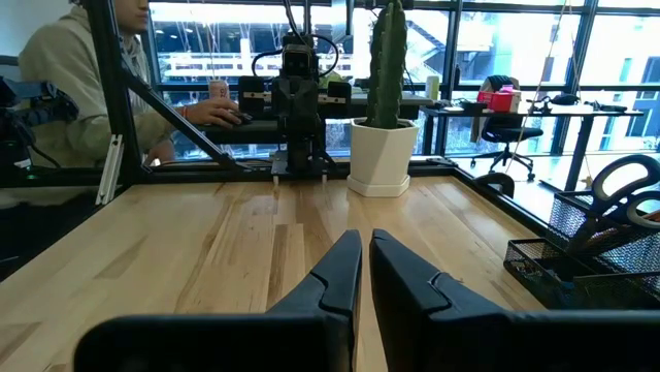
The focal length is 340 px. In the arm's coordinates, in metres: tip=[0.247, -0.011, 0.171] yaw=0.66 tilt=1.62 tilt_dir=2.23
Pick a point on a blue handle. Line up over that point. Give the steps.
Blue handle: at (605, 200)
Spot straight below the gripper: below the picture
Gap right in the picture: about 0.268 m
Gap up in the picture: about 0.223 m
Picture right, in the arm's axes = (cos(yaw), sin(yaw)) = (cos(0.66), sin(0.66)) = (0.790, 0.613)
Picture up, in the arm's axes = (-sin(yaw), cos(yaw)) = (-0.613, 0.790)
Move = gap right * picture right + gap up * picture up = 0.268 * (0.790, 0.613) + 0.223 * (-0.613, 0.790) = (0.075, 0.340) m
Target = tip + move = (0.247, -0.011) + (0.075, 0.340) = (0.322, 0.329) m
Distance to move = sqrt(0.075^2 + 0.340^2) = 0.348 m
Lined up already (within 0.02 m)? 0.348 >= 0.02, so no
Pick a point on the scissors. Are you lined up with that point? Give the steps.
Scissors: at (624, 215)
Spot straight below the gripper: below the picture
Gap right in the picture: about 0.279 m
Gap up in the picture: about 0.209 m
Picture right, in the arm's axes = (cos(yaw), sin(yaw)) = (cos(0.66), sin(0.66)) = (0.790, 0.613)
Picture up, in the arm's axes = (-sin(yaw), cos(yaw)) = (-0.613, 0.790)
Move = gap right * picture right + gap up * picture up = 0.279 * (0.790, 0.613) + 0.209 * (-0.613, 0.790) = (0.092, 0.336) m
Target = tip + move = (0.247, -0.011) + (0.092, 0.336) = (0.339, 0.325) m
Distance to move = sqrt(0.092^2 + 0.336^2) = 0.348 m
Lined up (within 0.02 m)? 0.348 >= 0.02, so no
